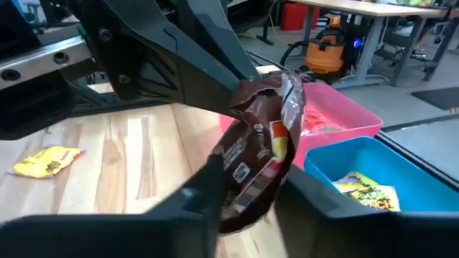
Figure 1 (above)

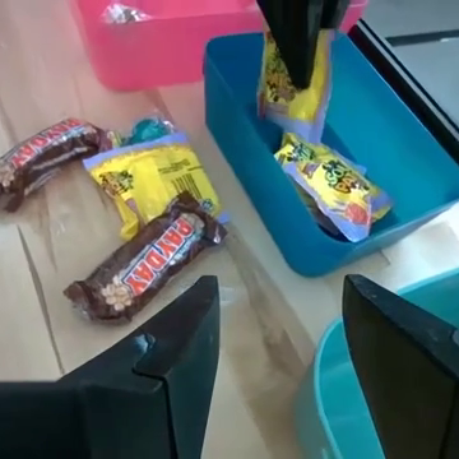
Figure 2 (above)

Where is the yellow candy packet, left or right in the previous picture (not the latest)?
Left

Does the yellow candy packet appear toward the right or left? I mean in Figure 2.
Left

